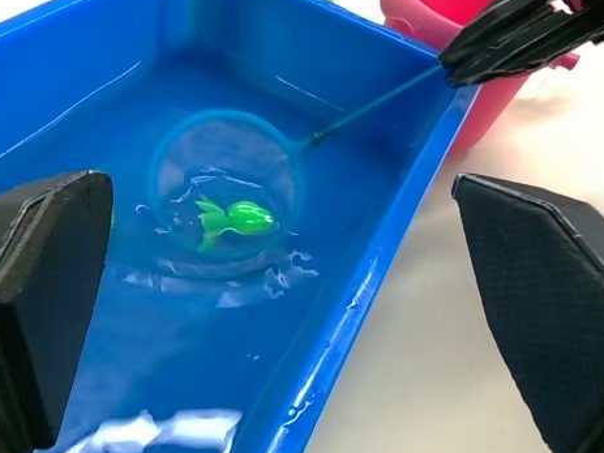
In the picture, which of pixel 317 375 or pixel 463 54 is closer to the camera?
pixel 317 375

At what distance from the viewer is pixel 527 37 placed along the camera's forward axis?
0.779ft

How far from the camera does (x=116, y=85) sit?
28.7 centimetres

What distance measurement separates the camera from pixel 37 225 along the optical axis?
0.064 m

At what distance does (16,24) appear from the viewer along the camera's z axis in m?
0.203

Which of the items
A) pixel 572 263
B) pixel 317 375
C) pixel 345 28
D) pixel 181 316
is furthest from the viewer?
pixel 345 28

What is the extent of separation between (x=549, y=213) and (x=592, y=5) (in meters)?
0.205

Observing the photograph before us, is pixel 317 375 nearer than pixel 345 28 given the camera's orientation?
Yes

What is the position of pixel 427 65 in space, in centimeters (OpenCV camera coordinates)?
(6.7, -8.7, 28.2)

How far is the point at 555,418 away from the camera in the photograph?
0.075 meters

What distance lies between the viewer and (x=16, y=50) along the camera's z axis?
0.206m

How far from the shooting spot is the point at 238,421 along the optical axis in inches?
7.60

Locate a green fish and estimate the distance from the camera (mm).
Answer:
(236, 219), 240 mm

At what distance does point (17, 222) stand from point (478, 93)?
24.8 cm

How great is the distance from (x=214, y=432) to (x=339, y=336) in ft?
0.216

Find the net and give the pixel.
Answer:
(225, 178)

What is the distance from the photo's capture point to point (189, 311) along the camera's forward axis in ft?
0.709

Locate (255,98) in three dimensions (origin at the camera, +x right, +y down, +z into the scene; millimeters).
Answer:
(-30, -82, 325)
